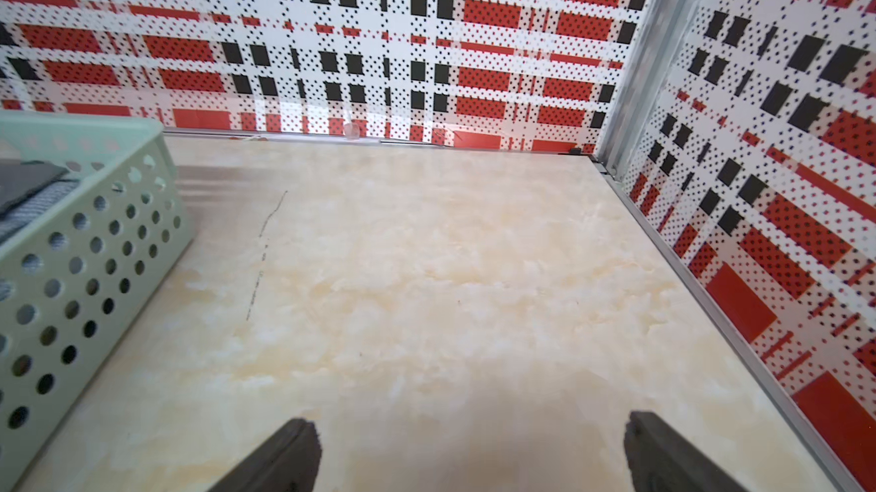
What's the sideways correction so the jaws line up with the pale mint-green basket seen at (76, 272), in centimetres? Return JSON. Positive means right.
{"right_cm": -20.3}
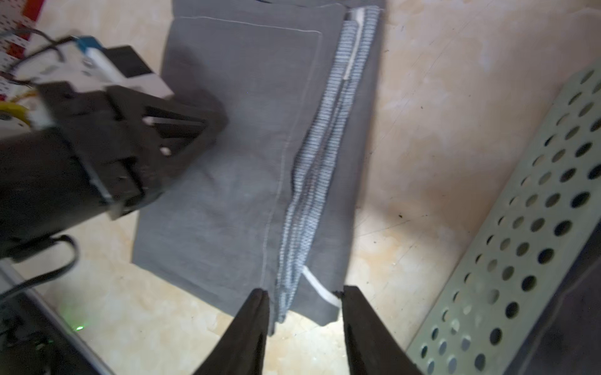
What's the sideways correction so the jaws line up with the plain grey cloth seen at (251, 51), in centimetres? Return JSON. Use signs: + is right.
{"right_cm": -4.5}
